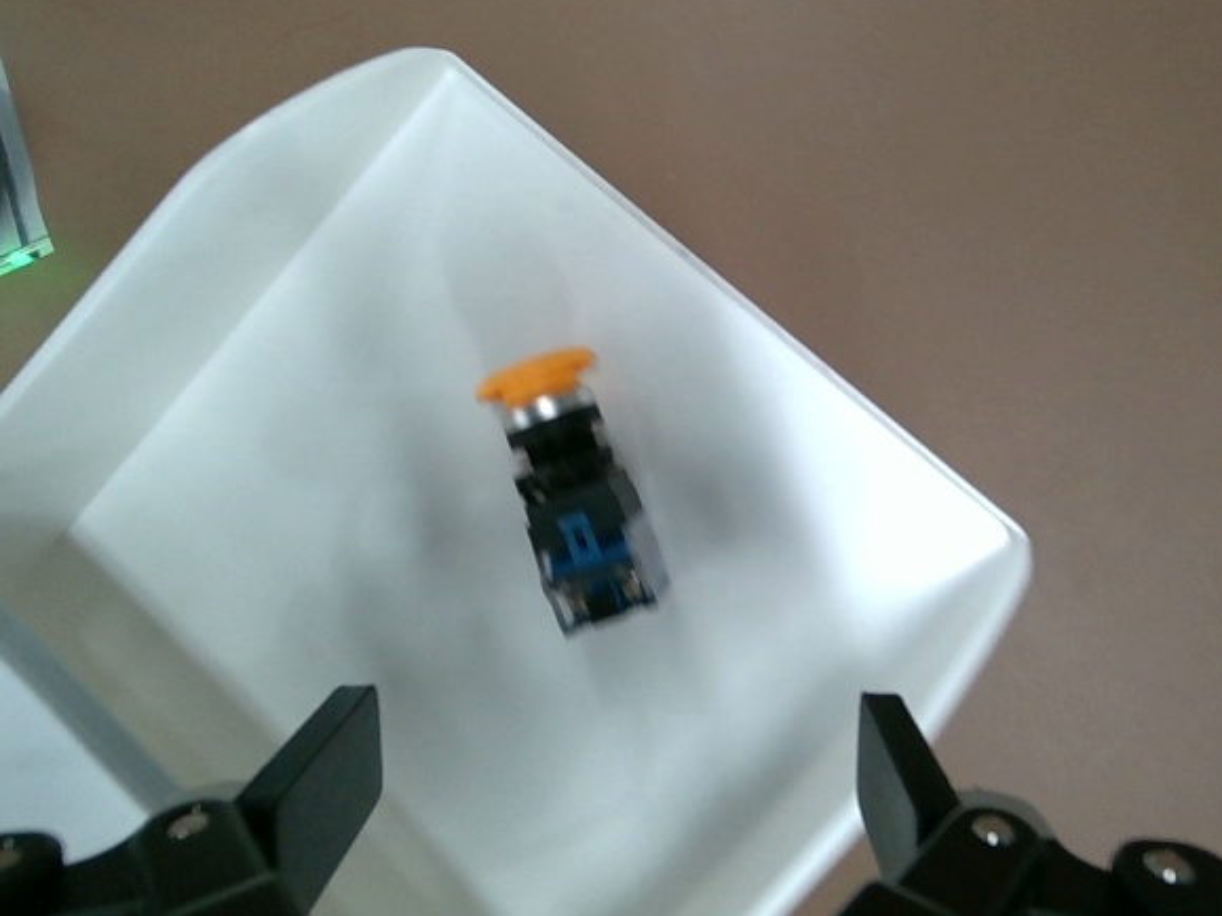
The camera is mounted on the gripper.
What's the range from the camera to the button? Round it.
=> 24 cm
Please, the length of the button? Round it.
=> 8 cm
Does the width of the button exceed 5 cm?
=> No
